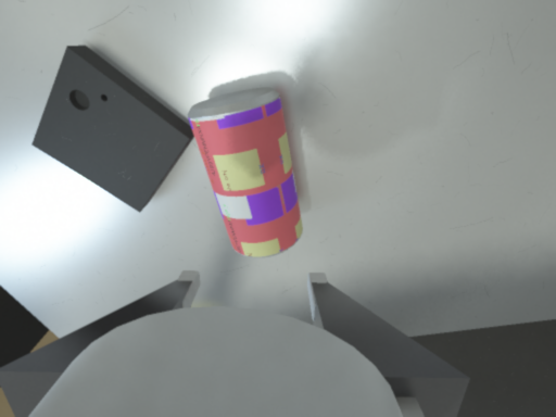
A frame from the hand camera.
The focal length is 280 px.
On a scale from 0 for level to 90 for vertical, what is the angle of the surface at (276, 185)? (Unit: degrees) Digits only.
41

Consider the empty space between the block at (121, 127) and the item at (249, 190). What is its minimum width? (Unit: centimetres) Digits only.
1.4

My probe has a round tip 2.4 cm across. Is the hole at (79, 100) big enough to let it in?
nope

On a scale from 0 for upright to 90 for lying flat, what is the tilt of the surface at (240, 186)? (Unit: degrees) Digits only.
87

